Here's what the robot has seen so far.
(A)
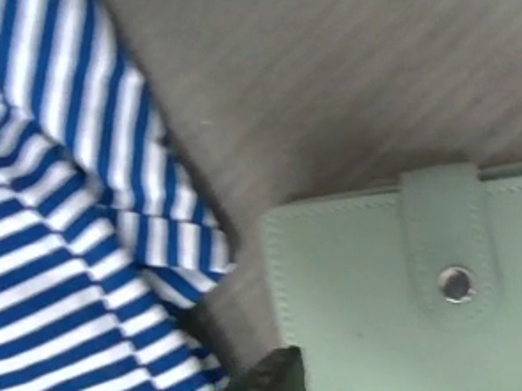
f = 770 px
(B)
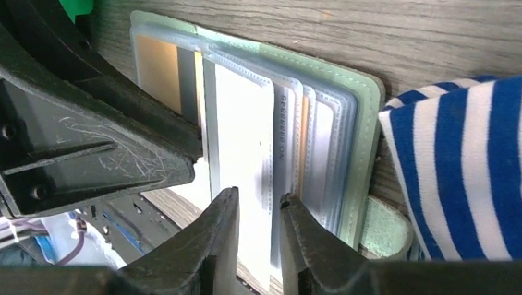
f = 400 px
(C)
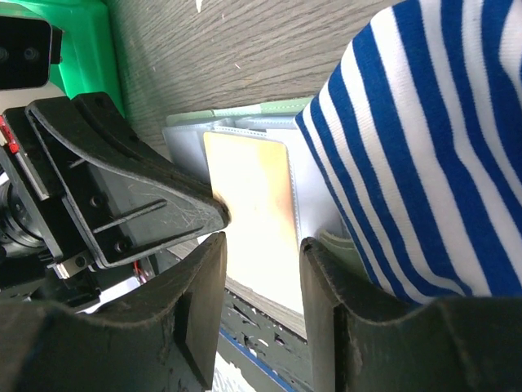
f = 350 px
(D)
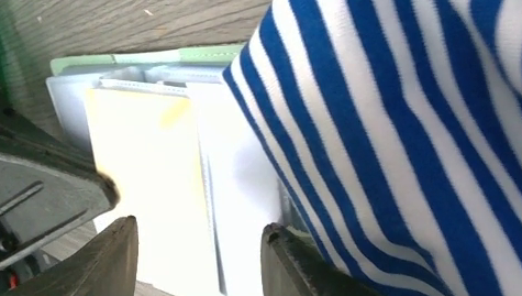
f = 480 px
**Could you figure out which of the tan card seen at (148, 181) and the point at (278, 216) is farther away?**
tan card seen at (148, 181)

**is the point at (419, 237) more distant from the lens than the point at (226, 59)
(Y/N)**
N

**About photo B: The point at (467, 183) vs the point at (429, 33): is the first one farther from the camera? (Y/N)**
N

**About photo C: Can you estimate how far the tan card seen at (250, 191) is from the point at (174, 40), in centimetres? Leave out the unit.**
10.1

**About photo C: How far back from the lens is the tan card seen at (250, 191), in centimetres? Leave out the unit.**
16.9

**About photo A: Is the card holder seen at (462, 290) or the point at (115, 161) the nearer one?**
card holder seen at (462, 290)

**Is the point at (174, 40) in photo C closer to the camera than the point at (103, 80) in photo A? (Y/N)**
Y

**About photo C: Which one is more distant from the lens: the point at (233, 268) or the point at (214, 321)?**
point at (233, 268)

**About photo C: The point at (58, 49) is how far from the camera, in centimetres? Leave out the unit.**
22.6

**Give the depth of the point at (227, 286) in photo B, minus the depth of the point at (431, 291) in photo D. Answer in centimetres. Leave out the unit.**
2.5

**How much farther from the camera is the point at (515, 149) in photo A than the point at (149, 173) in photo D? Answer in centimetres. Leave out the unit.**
3.5

